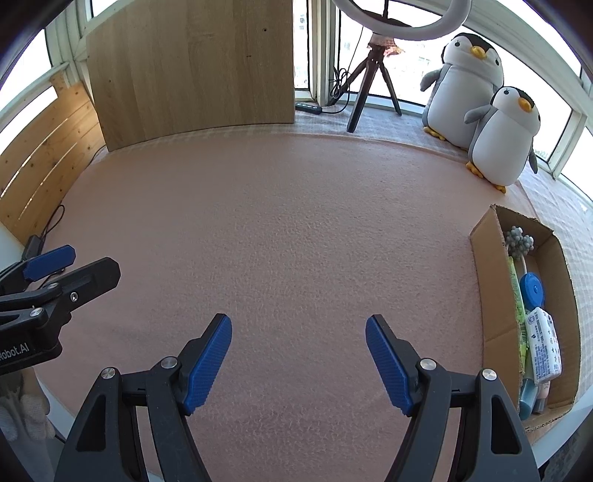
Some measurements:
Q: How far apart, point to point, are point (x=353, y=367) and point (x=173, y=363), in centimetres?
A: approximately 16.0 cm
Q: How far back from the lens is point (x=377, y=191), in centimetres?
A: approximately 29.4 cm
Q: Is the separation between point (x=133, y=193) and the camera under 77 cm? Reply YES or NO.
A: YES
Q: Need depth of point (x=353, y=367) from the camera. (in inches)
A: approximately 7.2 in
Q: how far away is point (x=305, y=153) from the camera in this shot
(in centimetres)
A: approximately 34.4 cm
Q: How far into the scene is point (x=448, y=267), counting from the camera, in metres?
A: approximately 0.230 m
